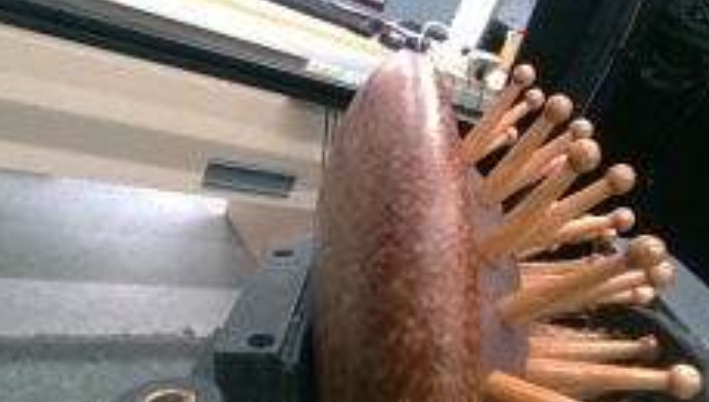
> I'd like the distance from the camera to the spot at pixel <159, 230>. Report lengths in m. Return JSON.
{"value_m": 1.880}
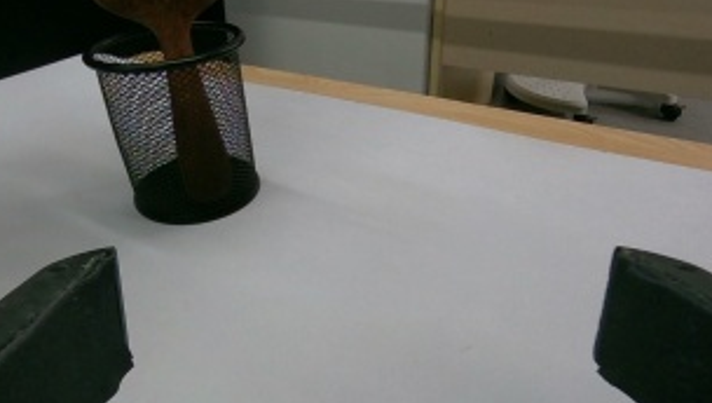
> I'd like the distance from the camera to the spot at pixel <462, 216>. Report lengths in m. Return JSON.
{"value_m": 0.310}
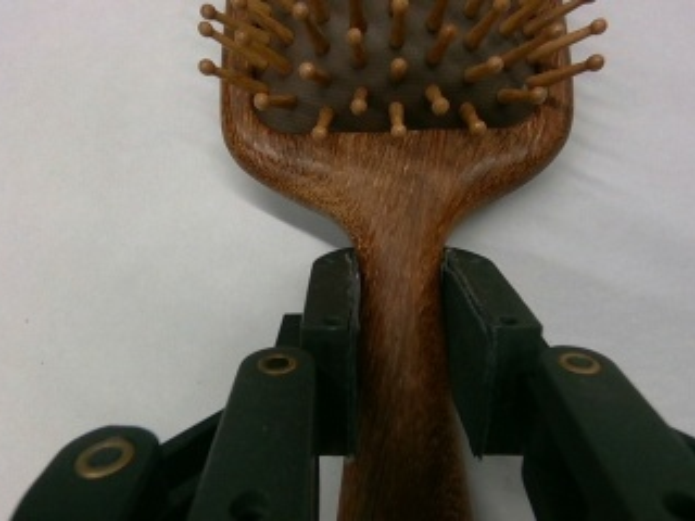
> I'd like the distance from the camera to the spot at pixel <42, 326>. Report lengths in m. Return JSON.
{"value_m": 0.120}
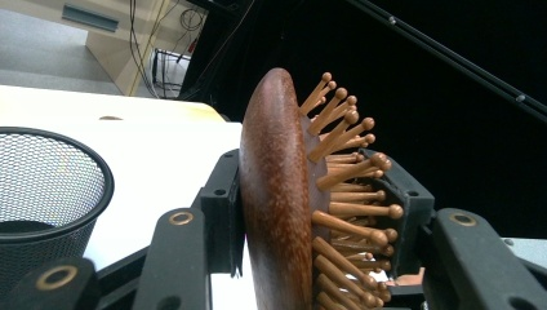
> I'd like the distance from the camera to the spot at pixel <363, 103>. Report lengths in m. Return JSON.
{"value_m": 1.204}
